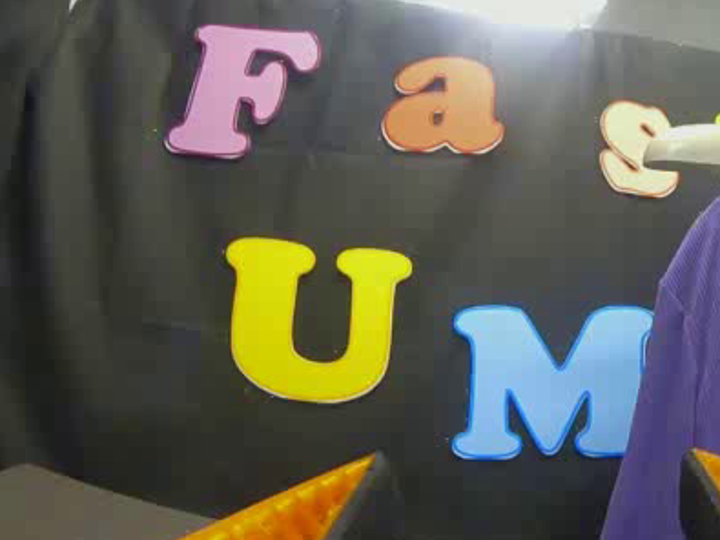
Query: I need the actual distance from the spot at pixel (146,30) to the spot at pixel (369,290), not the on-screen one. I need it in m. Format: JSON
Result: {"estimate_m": 0.747}
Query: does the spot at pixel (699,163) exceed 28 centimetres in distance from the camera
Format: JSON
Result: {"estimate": true}
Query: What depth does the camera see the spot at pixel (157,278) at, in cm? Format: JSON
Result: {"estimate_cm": 97.1}
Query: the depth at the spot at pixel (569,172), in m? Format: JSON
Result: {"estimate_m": 1.050}
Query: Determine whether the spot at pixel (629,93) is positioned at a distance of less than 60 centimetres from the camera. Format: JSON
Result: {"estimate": false}
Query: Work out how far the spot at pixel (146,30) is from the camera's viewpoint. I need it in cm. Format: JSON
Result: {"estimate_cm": 107.9}
